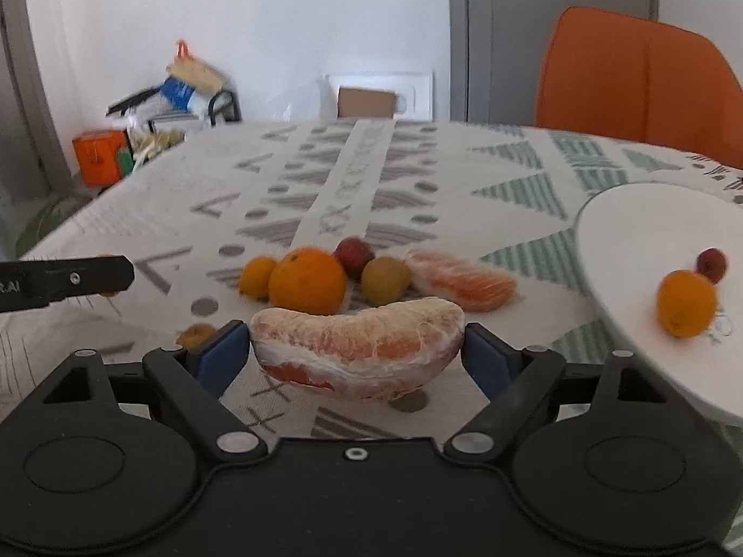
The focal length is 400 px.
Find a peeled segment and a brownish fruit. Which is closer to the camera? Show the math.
Peeled segment: pixel (382, 352), depth ≈ 11.3 cm
Brownish fruit: pixel (385, 280), depth ≈ 20.8 cm
Comparison: 11.3 < 20.8
Closer: peeled segment
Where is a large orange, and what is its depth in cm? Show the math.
Location: (307, 283)
Endpoints: (271, 272), (345, 287)
Apparent size = √((345 − 271)² + (287 − 272)²) = 76 px
True size ≈ 3.9 cm
Distance from the camera = focal length × true size / apparent size = 400 × 3.9 / 76 = 20.5 cm
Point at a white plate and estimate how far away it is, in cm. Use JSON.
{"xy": [641, 232], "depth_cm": 21.6}
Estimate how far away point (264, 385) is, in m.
0.177
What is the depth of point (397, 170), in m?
0.341
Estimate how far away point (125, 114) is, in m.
1.683
